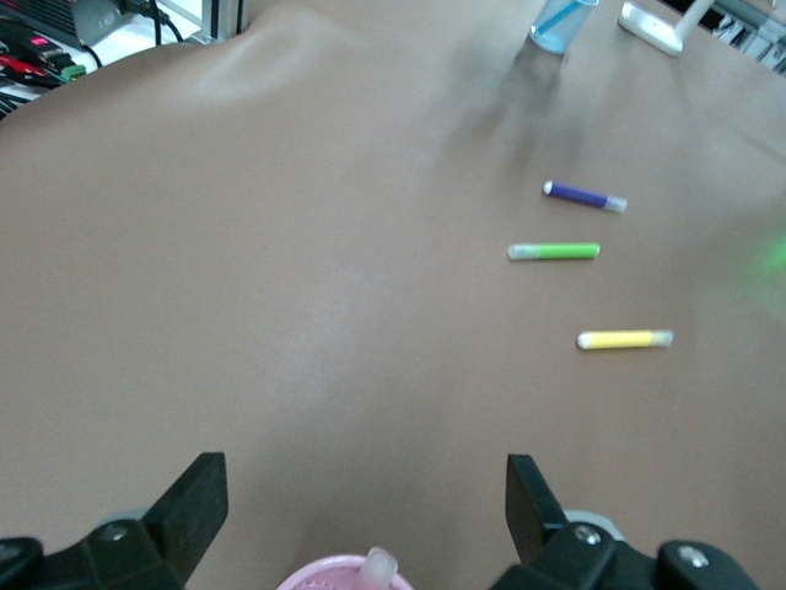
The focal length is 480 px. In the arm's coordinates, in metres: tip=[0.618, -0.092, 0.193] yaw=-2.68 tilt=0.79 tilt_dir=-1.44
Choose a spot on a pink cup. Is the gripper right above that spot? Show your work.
Pink cup: pixel (334, 572)
Spot straight below the gripper: (293, 564)
Offset right in the picture ~ 0.010 m
Offset up in the picture ~ -0.015 m
Picture right, in the arm's axes = (cos(yaw), sin(yaw)) = (cos(-2.68), sin(-2.68)) = (-0.895, -0.445)
Picture up, in the arm's axes = (-sin(yaw), cos(yaw)) = (0.445, -0.895)
Move = offset right * picture right + offset up * picture up = 0.010 * (-0.895, -0.445) + (-0.015) * (0.445, -0.895) = (-0.016, 0.009) m
New position = tip + move = (0.618, -0.092) + (-0.016, 0.009) = (0.602, -0.083) m
Distance to move = sqrt((-0.016)**2 + 0.009**2) = 0.018 m
Lined up (within 0.02 m)? 0.018 < 0.02, so yes
